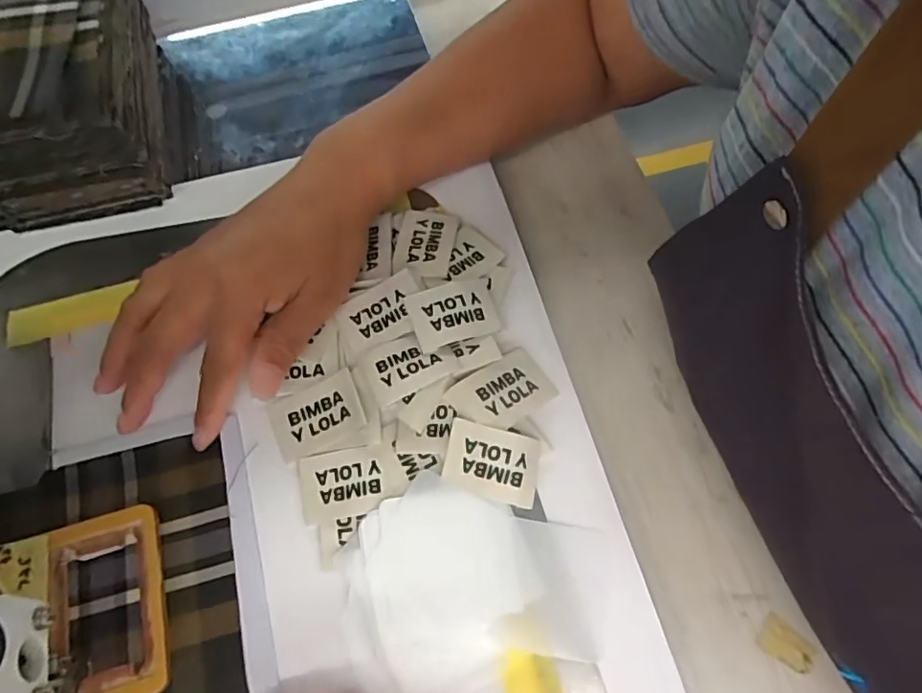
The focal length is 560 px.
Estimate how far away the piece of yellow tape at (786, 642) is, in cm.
27.1
